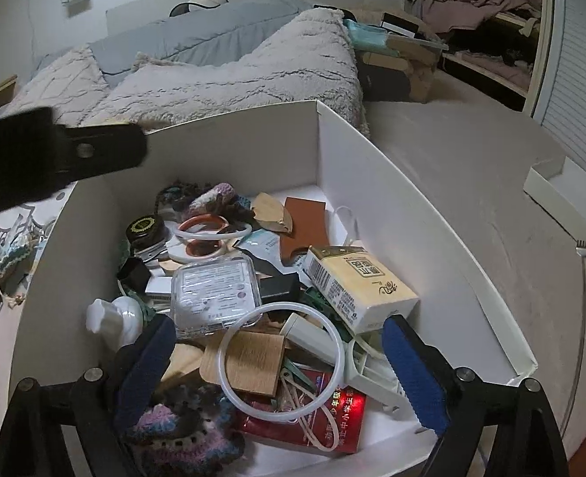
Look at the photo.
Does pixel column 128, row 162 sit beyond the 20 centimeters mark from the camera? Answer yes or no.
no
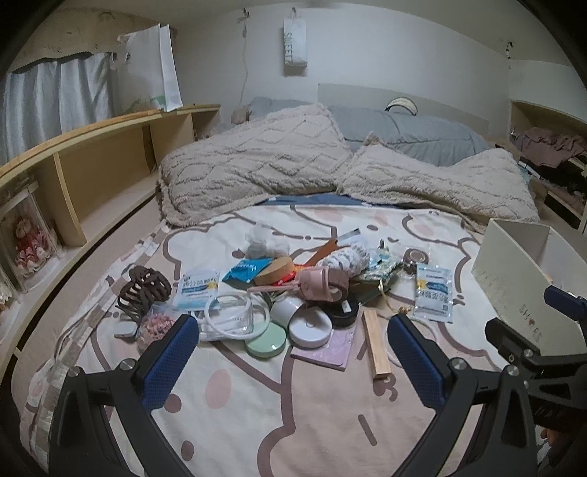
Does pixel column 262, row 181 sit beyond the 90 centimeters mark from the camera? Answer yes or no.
no
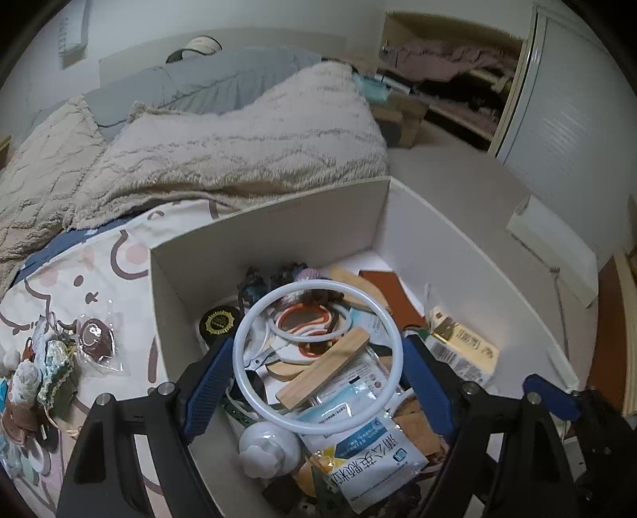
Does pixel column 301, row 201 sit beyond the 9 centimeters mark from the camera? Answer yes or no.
yes
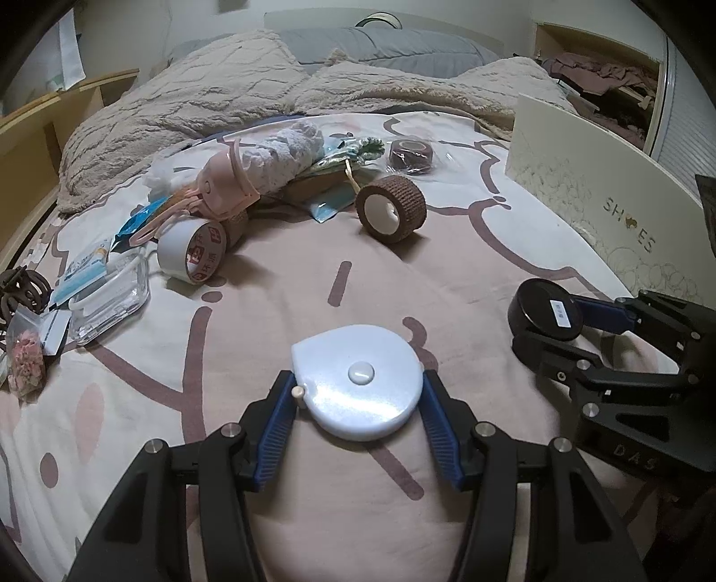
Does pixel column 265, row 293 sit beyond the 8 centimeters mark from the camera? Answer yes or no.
yes
